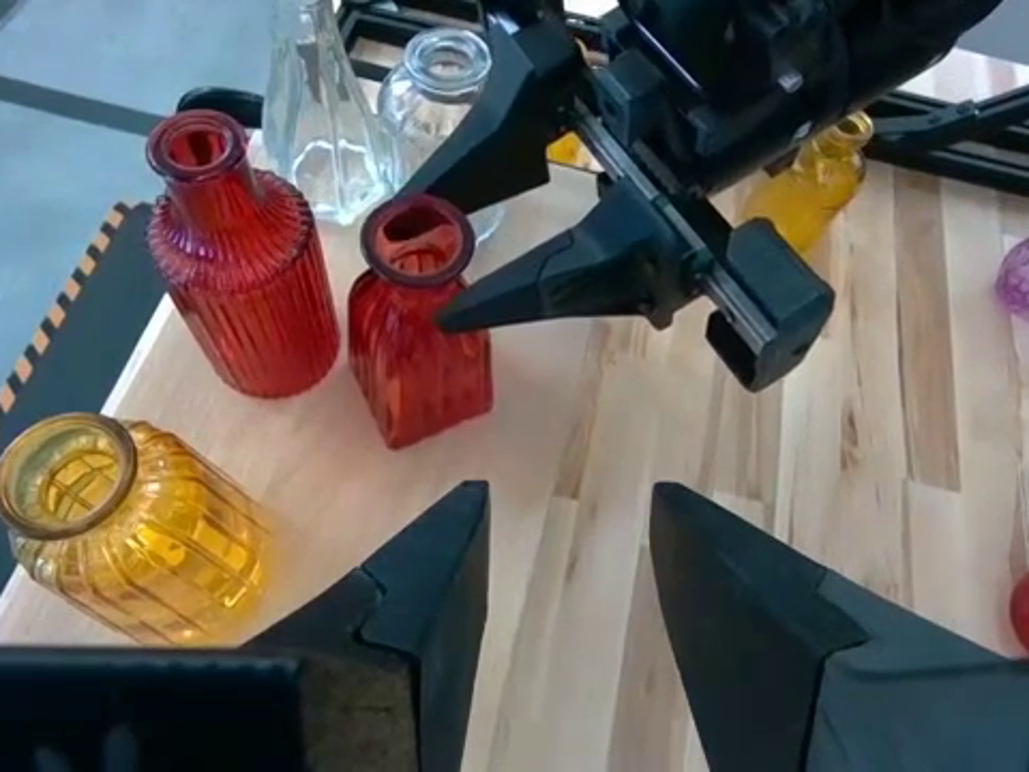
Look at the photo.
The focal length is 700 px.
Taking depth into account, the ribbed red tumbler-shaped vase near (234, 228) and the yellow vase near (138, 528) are ten centimetres apart.
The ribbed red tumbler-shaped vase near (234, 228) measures five centimetres across.
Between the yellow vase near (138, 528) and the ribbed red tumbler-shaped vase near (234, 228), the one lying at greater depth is the ribbed red tumbler-shaped vase.
